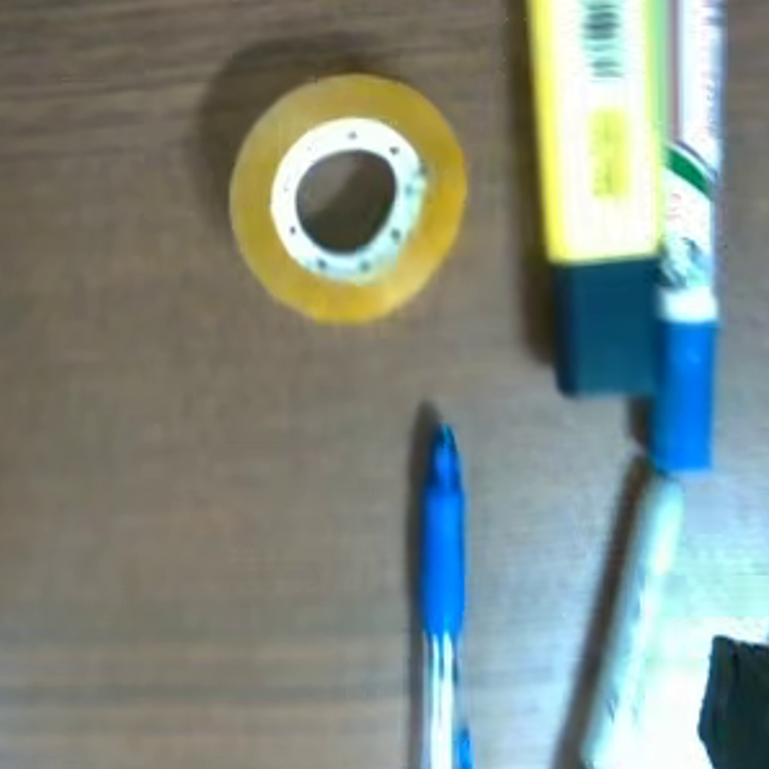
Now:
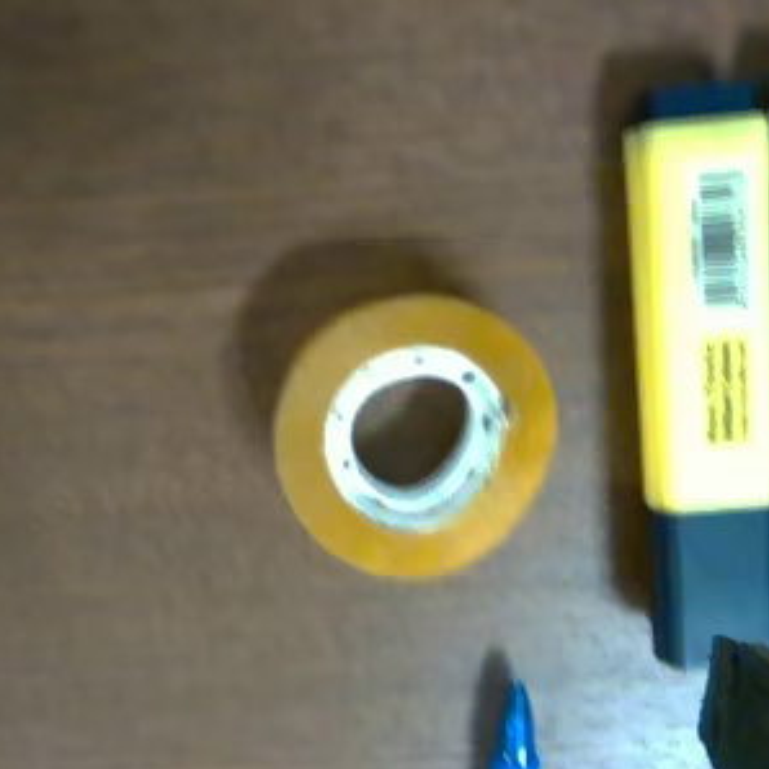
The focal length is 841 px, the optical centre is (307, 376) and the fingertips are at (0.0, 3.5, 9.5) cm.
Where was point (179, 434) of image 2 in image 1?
[151, 216]
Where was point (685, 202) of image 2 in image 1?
out of view
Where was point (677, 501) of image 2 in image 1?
[571, 253]
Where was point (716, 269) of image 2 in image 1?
[599, 46]
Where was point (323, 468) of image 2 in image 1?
[273, 232]
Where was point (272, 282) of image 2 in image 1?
[228, 77]
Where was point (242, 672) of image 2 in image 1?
[209, 424]
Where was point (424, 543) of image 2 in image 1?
[359, 292]
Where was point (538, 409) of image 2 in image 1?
[450, 172]
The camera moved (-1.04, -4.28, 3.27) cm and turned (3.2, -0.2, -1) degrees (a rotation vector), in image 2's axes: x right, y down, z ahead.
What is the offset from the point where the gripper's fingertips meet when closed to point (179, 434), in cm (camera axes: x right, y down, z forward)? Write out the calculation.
In image 1: (151, 216)
Lens distortion: small
Corrected for the turn = (151, 216) rotated by (-3.2, 0.2, 1) degrees = (158, 262)
Disparity in y = 262 - 434 = -172 px
Pixels from centre = 262 - 376 = -114 px
Depth = (focal length × move down - pixels from centre × move ahead) / disparity = (841 × (-4.28) - (-114) × 3.27) / (-172) = (-3599.48 - (-372.78)) / (-172) = -3226.7 / (-172) = 18.8 cm
Right of the camera = (x - centre x) × depth / focal length = (179 - 307) × 18.8 / 841 = -2.9 cm
Down from the camera = (y - centre y) × depth / focal length = (434 - 376) × 18.8 / 841 = 1.3 cm
Offset = (right, down, depth) - fingertips = (-2.9, 1.3, 18.8) - (0.0, 3.5, 9.5) = (-2.9, -2.2, 9.3) cm
If I closed now, would that point be between the fingertips? no
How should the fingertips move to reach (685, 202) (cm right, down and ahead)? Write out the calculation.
In image 1: out of view, so can't triangulate
Estimated depth ≈ 15.9 cm
Right of the camera = (x - centre x) × depth / focal length = (685 - 307) × 15.9 / 841 = 7.1 cm
Down from the camera = (y - centre y) × depth / focal length = (202 - 376) × 15.9 / 841 = -3.3 cm
Offset = (right, down, depth) - fingertips = (7.1, -3.3, 15.9) - (0.0, 3.5, 9.5) = (7.1, -6.8, 6.4) cm
If I closed now, would that point be between the fingertips? no
